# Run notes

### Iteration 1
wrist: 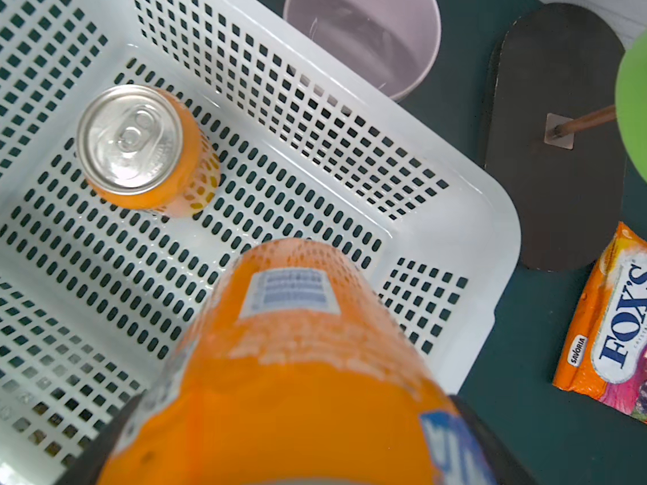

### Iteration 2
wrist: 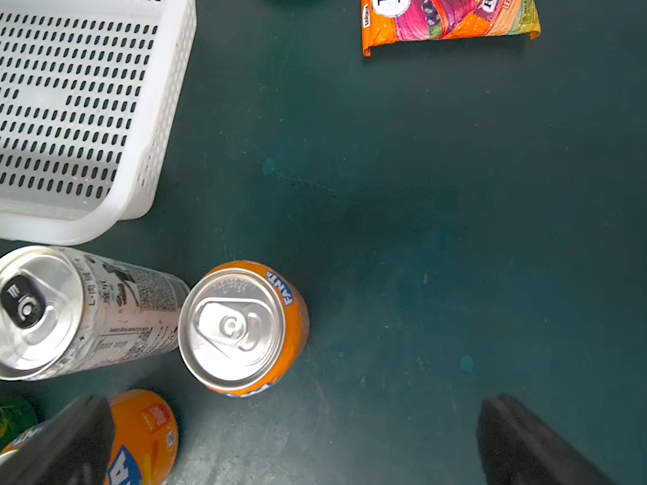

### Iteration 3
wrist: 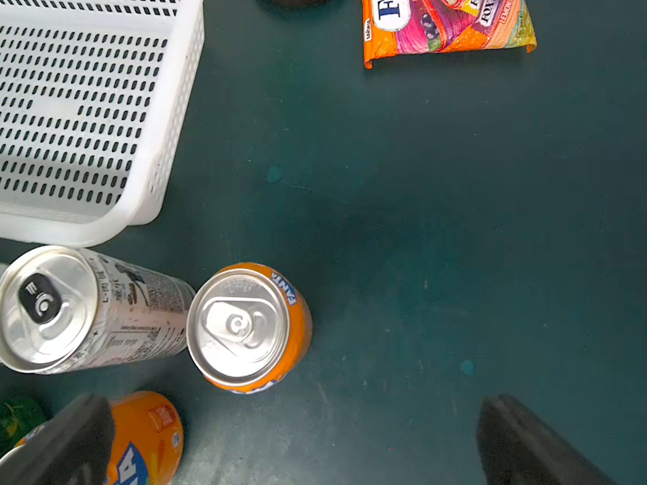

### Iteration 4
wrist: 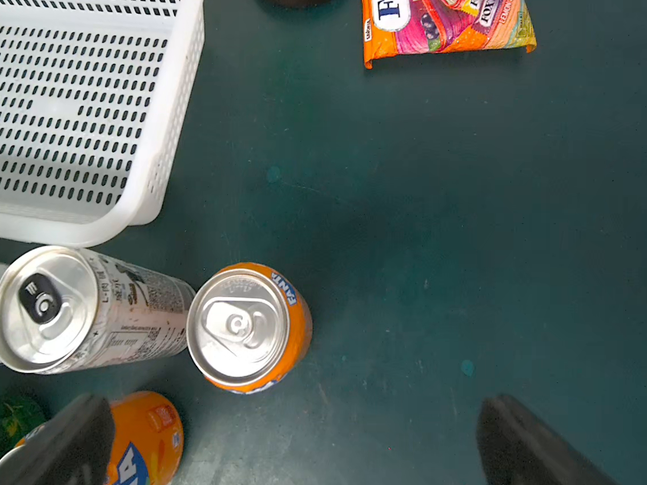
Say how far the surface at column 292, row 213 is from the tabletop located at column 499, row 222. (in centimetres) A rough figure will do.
approx. 17 centimetres
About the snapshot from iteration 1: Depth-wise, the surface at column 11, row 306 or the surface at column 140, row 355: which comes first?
the surface at column 11, row 306
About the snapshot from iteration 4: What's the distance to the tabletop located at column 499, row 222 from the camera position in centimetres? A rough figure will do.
approx. 34 centimetres
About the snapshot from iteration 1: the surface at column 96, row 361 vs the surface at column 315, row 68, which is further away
the surface at column 96, row 361
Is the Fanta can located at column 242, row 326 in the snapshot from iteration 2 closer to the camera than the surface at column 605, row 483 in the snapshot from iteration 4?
nope
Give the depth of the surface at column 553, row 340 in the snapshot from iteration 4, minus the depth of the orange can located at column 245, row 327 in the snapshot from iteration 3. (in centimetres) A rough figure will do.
11 centimetres
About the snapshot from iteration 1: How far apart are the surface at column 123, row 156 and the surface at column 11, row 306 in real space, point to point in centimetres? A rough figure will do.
approx. 16 centimetres
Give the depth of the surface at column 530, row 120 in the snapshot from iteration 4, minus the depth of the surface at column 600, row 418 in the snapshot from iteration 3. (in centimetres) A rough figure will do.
5 centimetres
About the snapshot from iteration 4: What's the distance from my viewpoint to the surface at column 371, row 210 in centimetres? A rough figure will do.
approx. 34 centimetres
